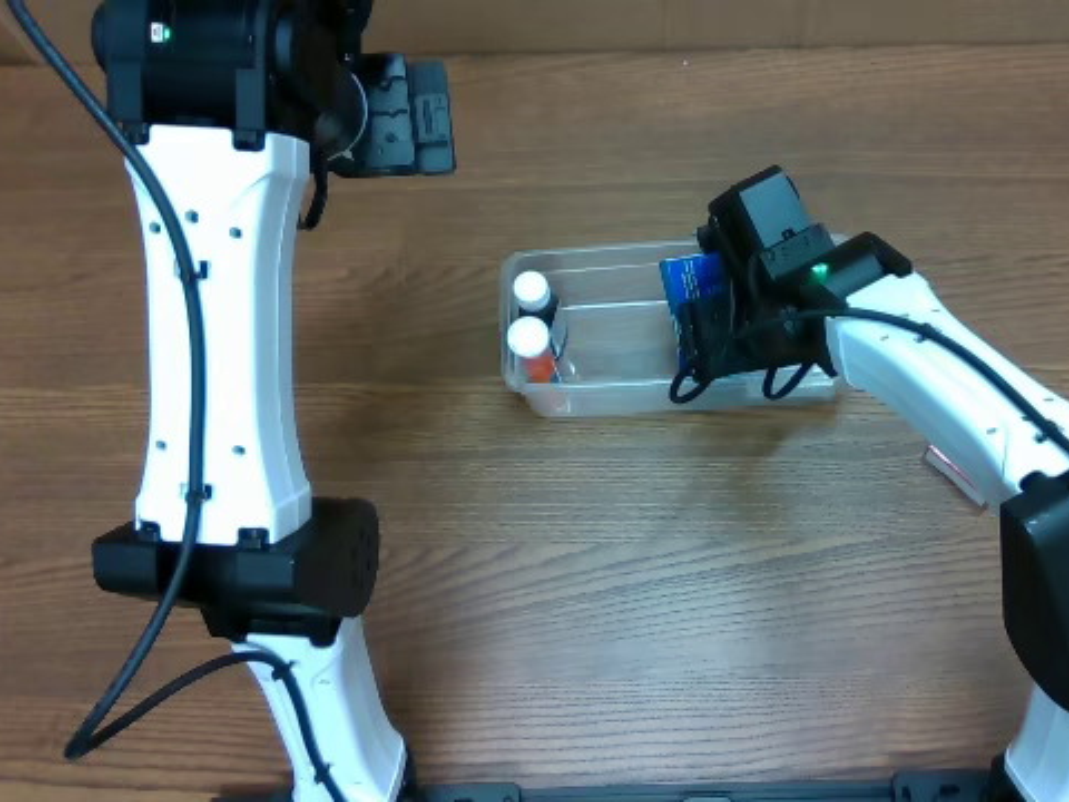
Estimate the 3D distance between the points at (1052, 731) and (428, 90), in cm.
53.3
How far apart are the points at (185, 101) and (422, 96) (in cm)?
21.6
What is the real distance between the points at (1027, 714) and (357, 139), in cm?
52.1
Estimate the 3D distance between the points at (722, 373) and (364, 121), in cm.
33.6
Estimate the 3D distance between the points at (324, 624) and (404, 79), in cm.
31.2
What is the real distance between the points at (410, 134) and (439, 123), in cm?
2.7
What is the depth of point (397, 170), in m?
0.603
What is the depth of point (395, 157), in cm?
59.6
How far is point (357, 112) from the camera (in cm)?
55.0
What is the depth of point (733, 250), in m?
0.711
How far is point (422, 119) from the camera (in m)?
0.615
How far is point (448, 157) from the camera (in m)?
0.619
